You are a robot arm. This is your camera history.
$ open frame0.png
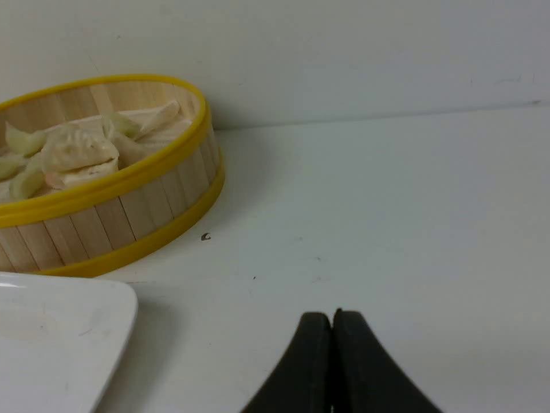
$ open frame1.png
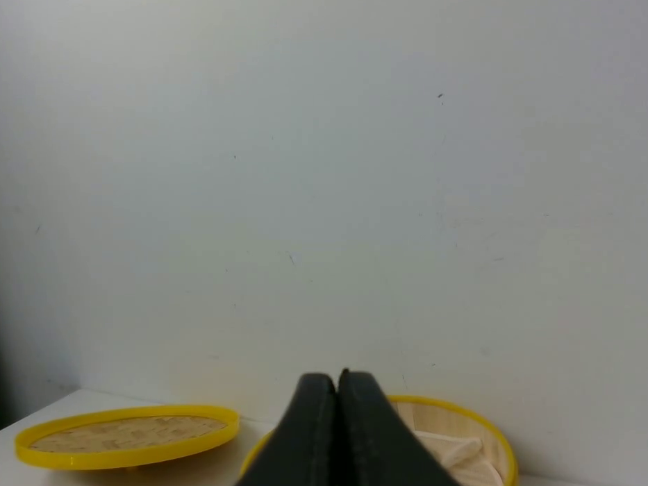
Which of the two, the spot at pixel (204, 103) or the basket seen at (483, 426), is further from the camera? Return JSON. {"value": "spot at pixel (204, 103)"}
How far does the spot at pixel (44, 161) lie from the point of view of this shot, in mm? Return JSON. {"value_mm": 917}
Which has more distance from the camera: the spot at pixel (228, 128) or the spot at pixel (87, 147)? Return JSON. {"value": "spot at pixel (87, 147)"}
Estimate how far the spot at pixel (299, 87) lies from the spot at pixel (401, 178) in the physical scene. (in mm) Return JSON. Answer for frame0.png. {"value_mm": 165}
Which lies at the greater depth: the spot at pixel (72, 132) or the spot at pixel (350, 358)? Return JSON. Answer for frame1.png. {"value": "spot at pixel (72, 132)"}
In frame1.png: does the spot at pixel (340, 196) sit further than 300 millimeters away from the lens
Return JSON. {"value": true}
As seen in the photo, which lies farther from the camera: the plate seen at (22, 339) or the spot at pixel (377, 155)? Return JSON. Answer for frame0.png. {"value": "spot at pixel (377, 155)"}
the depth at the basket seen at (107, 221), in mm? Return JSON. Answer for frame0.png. {"value_mm": 392}
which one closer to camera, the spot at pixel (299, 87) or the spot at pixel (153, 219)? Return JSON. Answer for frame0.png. {"value": "spot at pixel (153, 219)"}
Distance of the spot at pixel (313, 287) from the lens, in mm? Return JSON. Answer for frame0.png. {"value_mm": 353}
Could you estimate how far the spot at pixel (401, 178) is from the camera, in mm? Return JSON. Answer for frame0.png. {"value_mm": 450}
